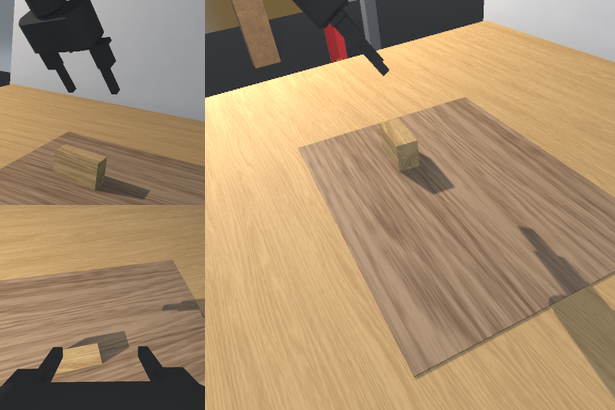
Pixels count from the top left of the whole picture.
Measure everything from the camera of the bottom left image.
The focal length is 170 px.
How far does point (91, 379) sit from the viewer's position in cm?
27.3

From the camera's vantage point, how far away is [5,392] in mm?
63

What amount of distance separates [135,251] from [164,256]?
0.267 feet

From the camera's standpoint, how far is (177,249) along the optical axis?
1.537ft

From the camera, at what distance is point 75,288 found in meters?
0.343

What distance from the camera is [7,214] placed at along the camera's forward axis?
0.394 metres

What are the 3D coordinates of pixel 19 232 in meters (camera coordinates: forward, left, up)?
(0.378, 0.191, 0.172)

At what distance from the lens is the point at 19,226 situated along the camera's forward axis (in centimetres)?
38.6

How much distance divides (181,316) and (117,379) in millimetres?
201

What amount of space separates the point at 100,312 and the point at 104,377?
12.1 cm

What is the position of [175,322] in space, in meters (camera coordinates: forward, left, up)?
(0.357, -0.158, -0.033)

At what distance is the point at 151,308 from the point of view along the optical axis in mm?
360

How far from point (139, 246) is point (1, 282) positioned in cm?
33.7

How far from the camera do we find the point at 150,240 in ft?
1.512
